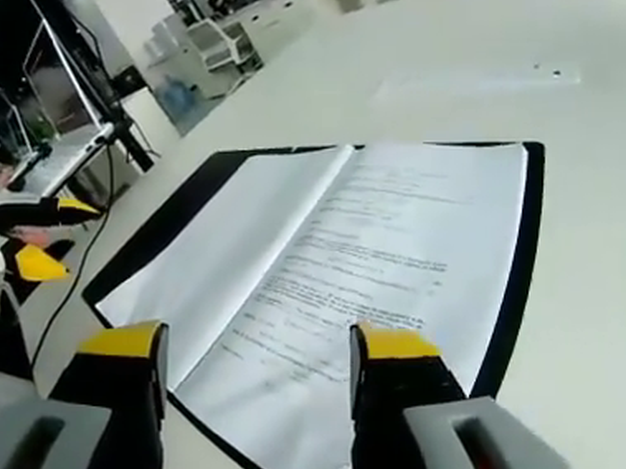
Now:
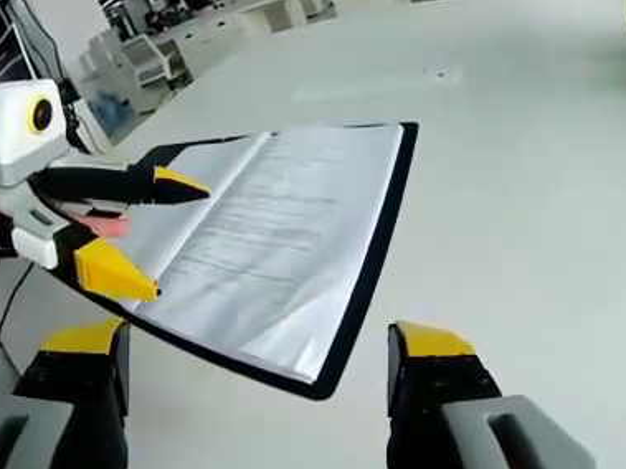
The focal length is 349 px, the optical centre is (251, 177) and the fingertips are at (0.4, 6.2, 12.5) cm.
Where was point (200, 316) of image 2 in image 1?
[257, 425]
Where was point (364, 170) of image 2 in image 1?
[485, 209]
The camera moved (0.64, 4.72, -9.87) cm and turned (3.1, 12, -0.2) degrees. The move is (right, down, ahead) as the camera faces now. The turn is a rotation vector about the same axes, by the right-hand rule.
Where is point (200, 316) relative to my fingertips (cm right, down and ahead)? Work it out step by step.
Match in image 1: (257, 425)
Lens distortion: too large to triangulate
Depth ≈ 26.5 cm
Right of the camera ≈ -4.1 cm
Down from the camera ≈ 11.2 cm
Offset = (right, down, depth) − fingertips = (-4.1, 11.2, 26.5) − (0.4, 6.2, 12.5) = (-4.5, 5.0, 14.0) cm
Between the fingers? no
